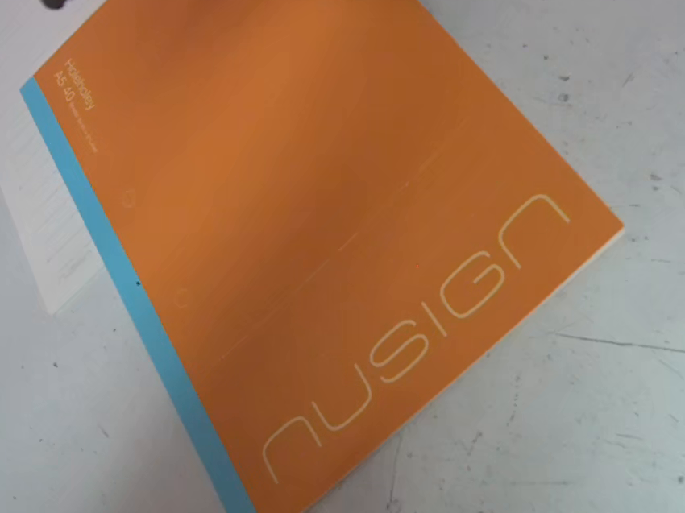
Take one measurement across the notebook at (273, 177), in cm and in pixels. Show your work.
True size ≈ 15.3 cm
Edges: (129, 309), (439, 25)
Apparent size = √((439 − 129)² + (309 − 25)²) = 420 px
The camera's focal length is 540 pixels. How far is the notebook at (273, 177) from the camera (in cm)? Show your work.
Distance = focal length × true size ÷ apparent size = 540 × 15.3 ÷ 420 = 19.7 cm
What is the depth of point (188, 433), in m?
0.19
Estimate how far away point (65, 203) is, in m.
0.23
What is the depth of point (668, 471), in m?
0.14
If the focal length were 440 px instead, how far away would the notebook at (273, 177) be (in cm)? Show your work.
Distance = focal length × true size ÷ apparent size = 440 × 15.3 ÷ 420 = 16.0 cm
